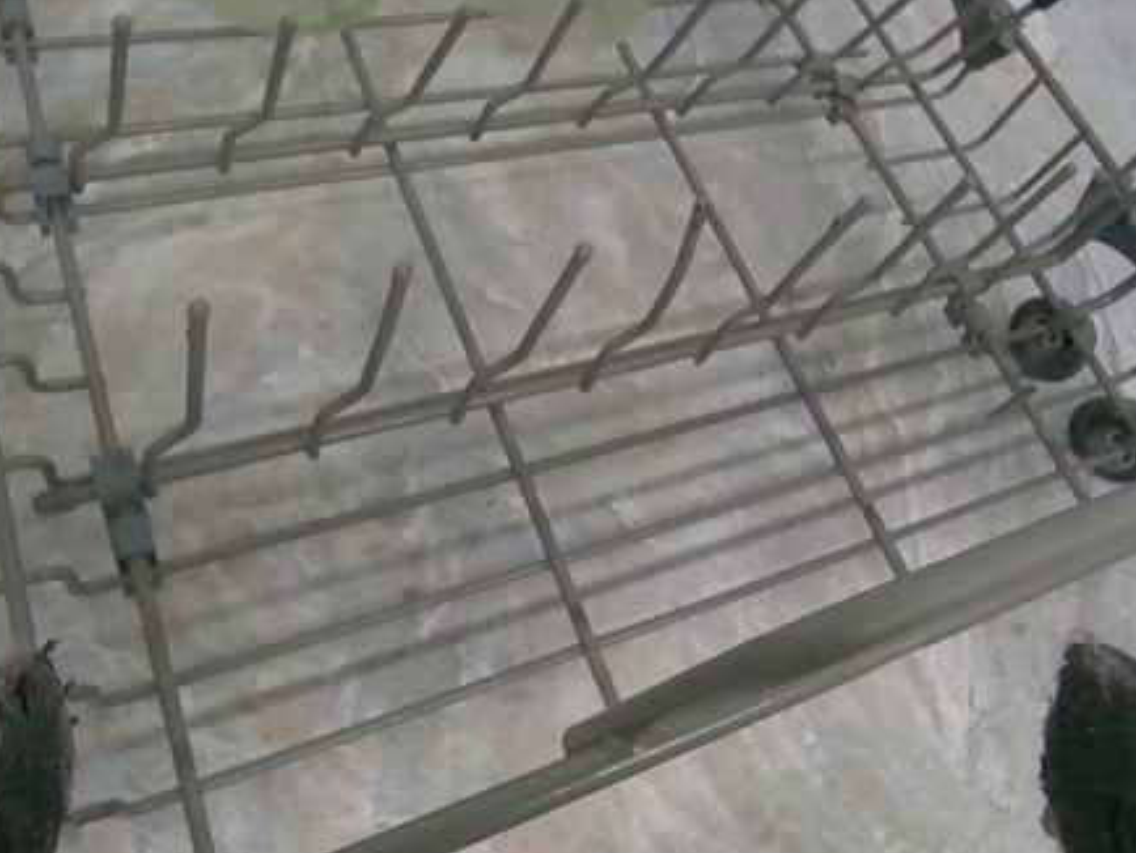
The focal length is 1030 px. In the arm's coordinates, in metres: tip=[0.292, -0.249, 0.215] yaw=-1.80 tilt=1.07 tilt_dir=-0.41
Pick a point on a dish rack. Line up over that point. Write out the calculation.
Dish rack: at (1, 160)
Going straight down, the gripper lands at: (424, 812)
Error right in the picture ~ -0.129 m
Error up in the picture ~ 0.213 m
Picture right, in the arm's axes = (cos(yaw), sin(yaw)) = (cos(-1.80), sin(-1.80)) = (-0.227, -0.974)
Picture up, in the arm's axes = (-sin(yaw), cos(yaw)) = (0.974, -0.227)
Move = error right * picture right + error up * picture up = -0.129 * (-0.227, -0.974) + 0.213 * (0.974, -0.227) = (0.237, 0.077) m
Goal = tip + move = (0.292, -0.249) + (0.237, 0.077) = (0.529, -0.172) m
Distance to move = sqrt(0.237**2 + 0.077**2) = 0.249 m
Already lined up (within 0.02 m)? 0.249 >= 0.02, so no
